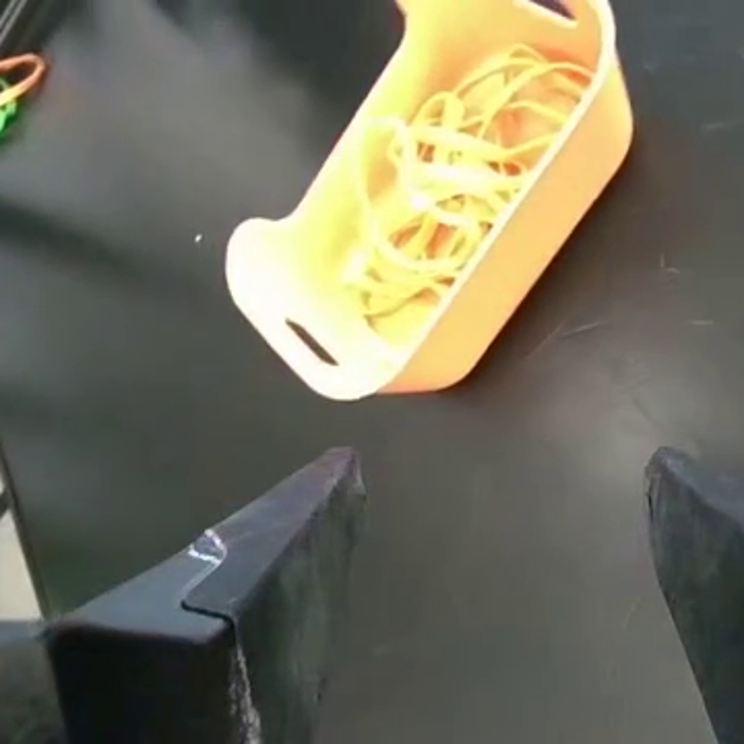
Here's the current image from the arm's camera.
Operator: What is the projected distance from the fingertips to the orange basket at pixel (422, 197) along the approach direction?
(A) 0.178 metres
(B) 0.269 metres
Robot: A
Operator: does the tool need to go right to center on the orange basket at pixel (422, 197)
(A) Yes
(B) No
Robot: B
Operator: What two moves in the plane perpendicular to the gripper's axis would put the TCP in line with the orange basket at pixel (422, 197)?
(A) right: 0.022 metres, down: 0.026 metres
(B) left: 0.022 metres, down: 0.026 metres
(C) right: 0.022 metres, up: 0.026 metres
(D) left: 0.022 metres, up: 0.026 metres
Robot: D
